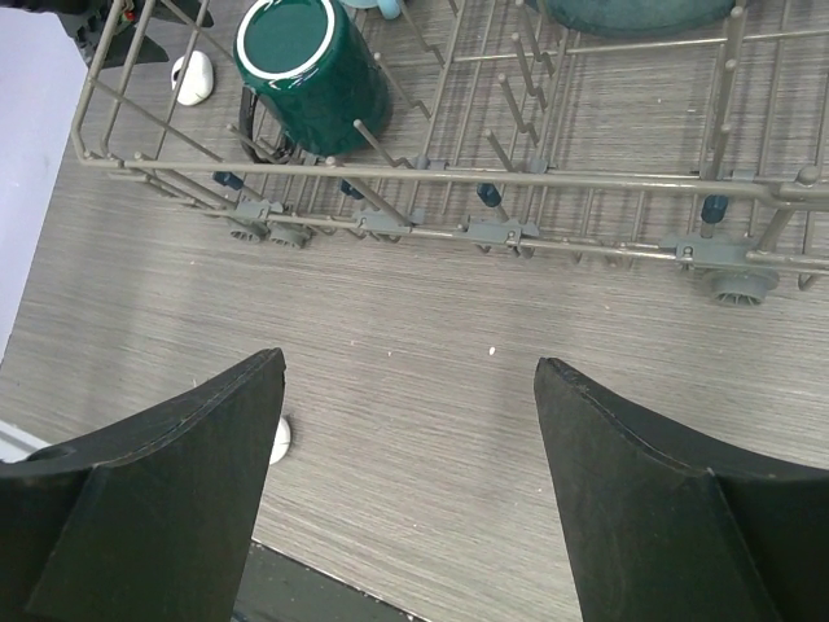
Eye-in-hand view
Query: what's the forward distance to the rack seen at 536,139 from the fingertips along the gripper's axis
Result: 0.248 metres
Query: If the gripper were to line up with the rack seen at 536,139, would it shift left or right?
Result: right
